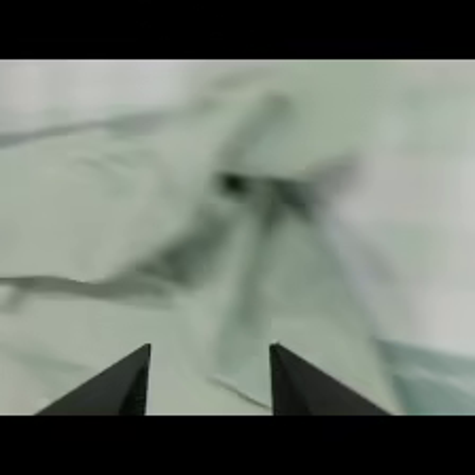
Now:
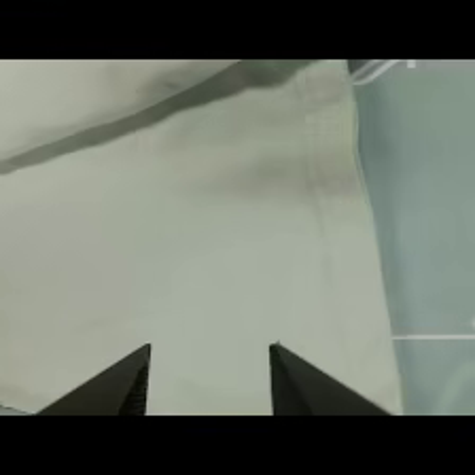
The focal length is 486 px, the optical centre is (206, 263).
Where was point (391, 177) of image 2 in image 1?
out of view
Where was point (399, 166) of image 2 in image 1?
out of view
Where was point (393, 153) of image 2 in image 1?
out of view
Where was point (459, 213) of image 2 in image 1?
out of view
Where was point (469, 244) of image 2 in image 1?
out of view
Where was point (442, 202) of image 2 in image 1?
out of view
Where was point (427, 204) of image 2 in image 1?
out of view
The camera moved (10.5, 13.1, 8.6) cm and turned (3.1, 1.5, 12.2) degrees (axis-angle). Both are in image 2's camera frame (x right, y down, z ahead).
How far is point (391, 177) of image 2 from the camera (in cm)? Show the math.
In image 1: out of view, so can't triangulate
Depth ≈ 21.2 cm
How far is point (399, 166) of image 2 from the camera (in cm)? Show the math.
In image 1: out of view, so can't triangulate
Depth ≈ 21.0 cm
